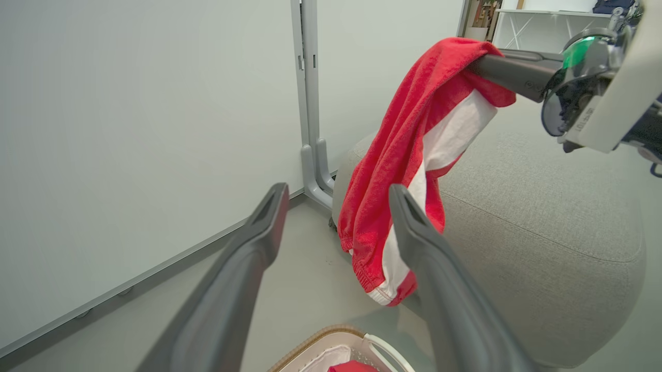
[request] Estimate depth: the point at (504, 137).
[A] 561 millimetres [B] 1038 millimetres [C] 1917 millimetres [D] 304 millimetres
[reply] A
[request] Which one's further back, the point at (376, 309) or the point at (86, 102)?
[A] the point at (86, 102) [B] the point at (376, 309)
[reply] B
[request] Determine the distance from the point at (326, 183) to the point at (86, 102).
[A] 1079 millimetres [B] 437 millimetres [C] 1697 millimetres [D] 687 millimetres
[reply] D
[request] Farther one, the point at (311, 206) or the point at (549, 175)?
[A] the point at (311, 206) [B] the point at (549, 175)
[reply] A
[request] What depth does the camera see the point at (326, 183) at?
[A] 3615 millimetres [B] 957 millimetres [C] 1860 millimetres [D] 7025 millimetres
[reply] B
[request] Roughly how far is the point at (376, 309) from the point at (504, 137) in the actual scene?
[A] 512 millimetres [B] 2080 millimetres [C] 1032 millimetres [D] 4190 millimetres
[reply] A
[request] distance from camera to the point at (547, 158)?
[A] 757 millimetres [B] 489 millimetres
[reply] B
